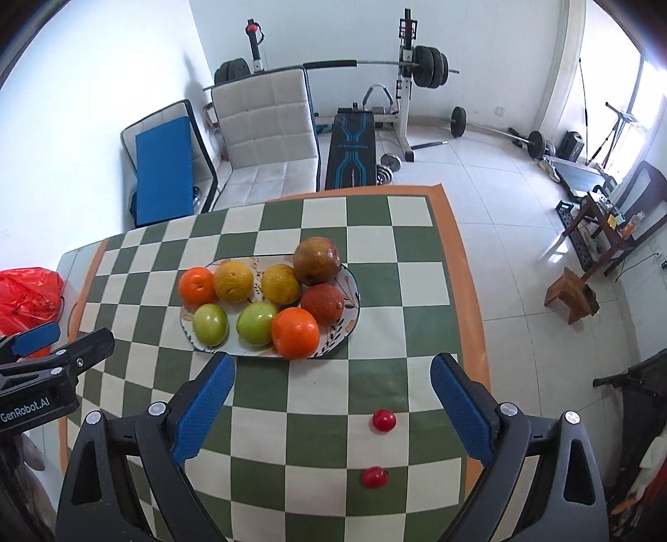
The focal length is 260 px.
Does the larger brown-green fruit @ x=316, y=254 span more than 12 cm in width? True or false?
False.
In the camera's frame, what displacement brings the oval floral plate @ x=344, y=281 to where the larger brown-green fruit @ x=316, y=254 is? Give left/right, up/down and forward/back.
3.7 cm left, 3.3 cm up and 4.6 cm back.
